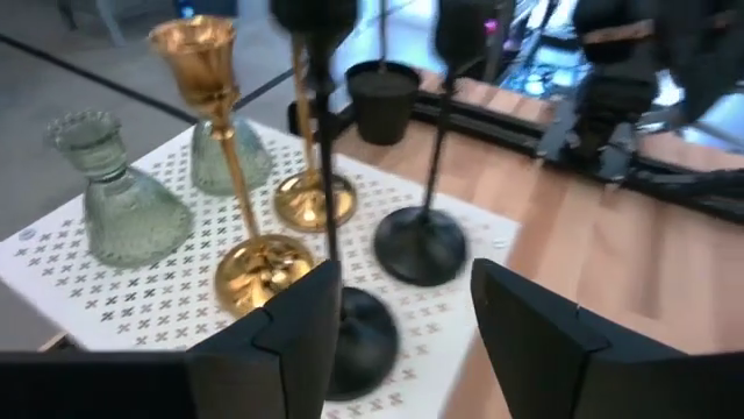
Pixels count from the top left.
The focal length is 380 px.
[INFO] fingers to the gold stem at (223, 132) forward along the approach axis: 7.9 cm
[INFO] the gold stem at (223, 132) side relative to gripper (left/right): Left
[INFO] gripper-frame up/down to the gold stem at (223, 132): 3.1 cm up
